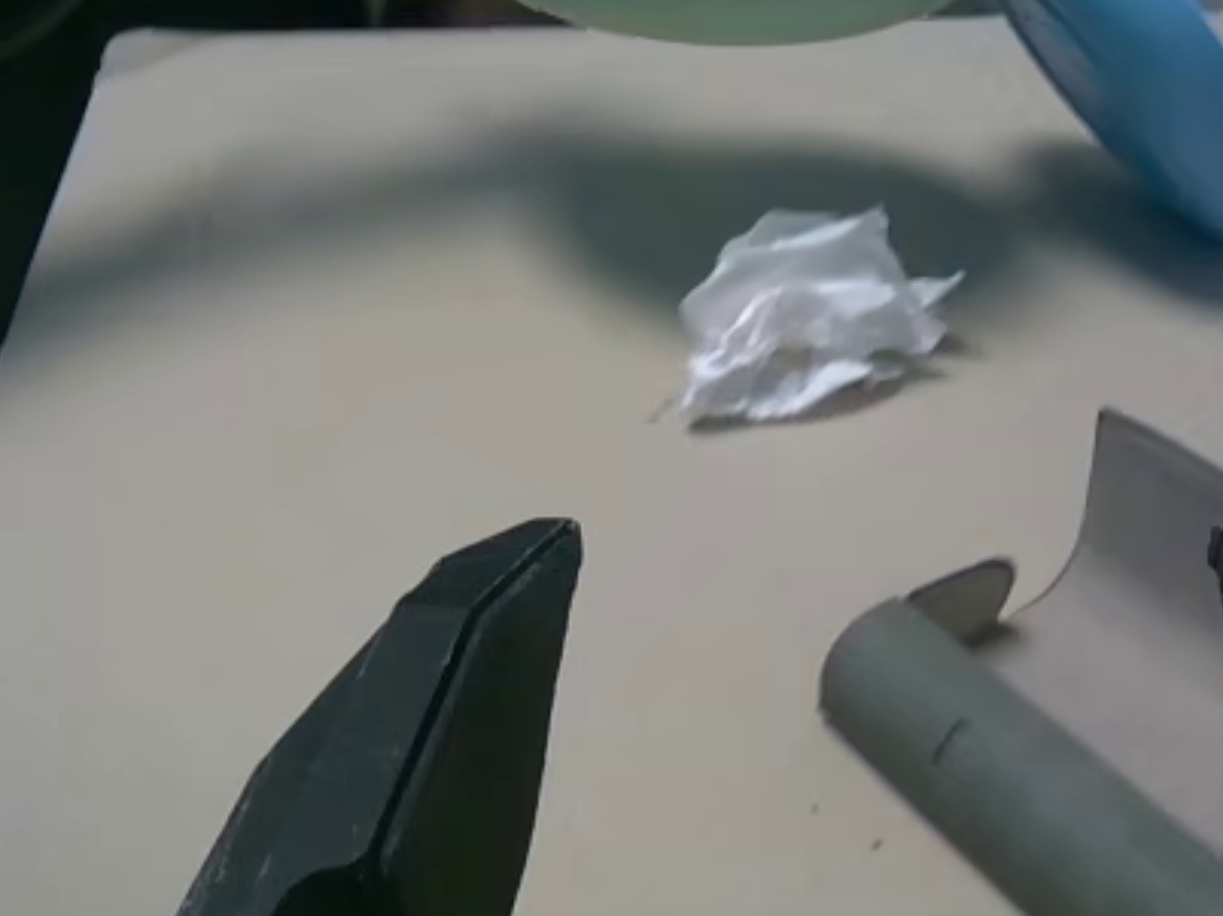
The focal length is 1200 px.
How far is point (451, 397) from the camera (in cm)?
34.8
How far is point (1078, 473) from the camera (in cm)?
34.4
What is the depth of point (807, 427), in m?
0.35
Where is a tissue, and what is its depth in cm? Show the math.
Pixel: (804, 314)
Edge pixels: (813, 215), (824, 397)
Span in the image = sqrt((824 - 813)^2 + (397 - 215)^2) = 182 px
Real span ≈ 5.6 cm
Depth = focal length * real span / span in the image = 1200 * 5.6 / 182 = 36.9 cm
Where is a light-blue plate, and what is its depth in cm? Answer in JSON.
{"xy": [1124, 41], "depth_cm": 40.2}
